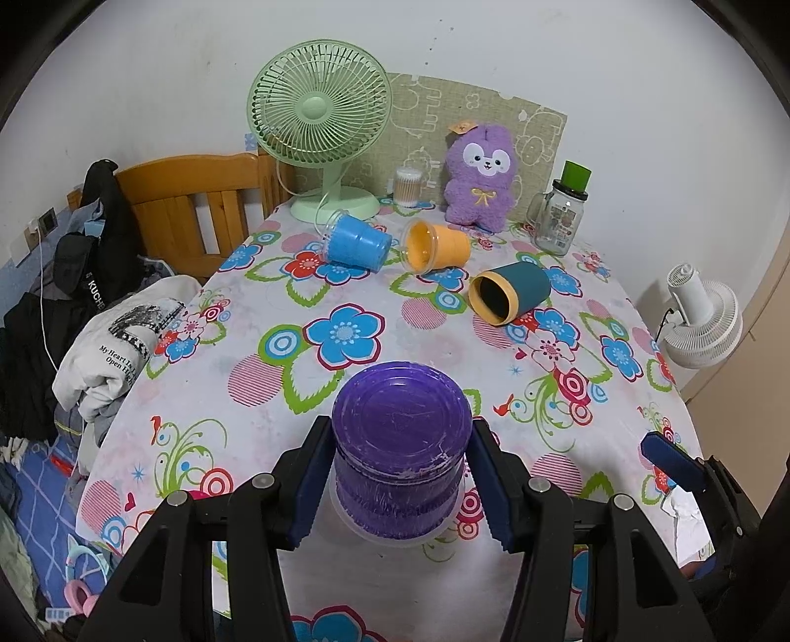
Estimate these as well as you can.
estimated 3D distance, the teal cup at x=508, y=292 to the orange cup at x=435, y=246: 4 inches.
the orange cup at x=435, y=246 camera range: 14 inches.
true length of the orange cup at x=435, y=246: 4 inches.
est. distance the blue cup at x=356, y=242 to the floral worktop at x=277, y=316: 5 inches.
